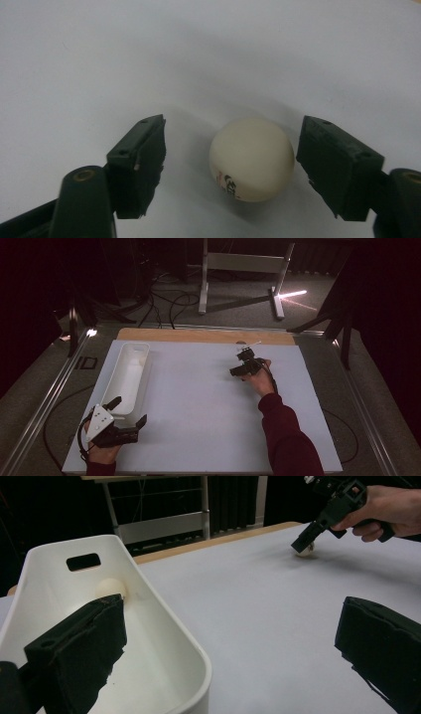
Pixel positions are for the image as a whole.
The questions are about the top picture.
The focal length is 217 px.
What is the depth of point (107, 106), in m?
0.136
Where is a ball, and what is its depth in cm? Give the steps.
Position in the image: (250, 157)
Opposite edges: (209, 159), (294, 159)
Apparent span = 294 − 209 = 85 px
Physical span ≈ 3.7 cm
Distance from the camera = focal length × physical span ÷ apparent span = 217 × 3.7 ÷ 85 = 9.4 cm
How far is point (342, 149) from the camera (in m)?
0.068
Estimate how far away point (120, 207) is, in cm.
6.9
